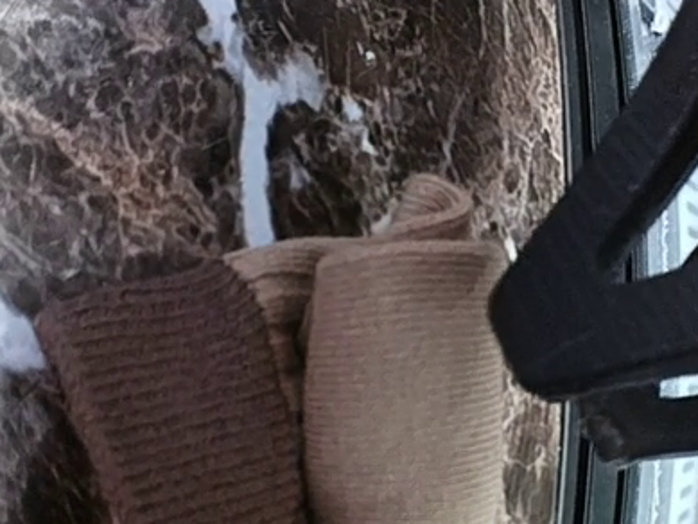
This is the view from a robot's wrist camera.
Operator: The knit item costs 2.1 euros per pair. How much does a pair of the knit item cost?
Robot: A pair costs 2.1 euros.
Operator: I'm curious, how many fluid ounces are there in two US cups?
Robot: 16 US fluid ounces
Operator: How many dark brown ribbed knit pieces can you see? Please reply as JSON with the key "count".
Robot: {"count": 1}
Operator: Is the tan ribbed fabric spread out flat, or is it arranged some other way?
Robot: Folded or rolled up
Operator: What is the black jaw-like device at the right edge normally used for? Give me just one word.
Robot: Gripping
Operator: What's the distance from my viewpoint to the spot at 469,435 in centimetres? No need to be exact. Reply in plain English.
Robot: About 8 cm.
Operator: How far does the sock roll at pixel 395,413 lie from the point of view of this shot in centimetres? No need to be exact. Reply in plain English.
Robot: It's 8 cm away.
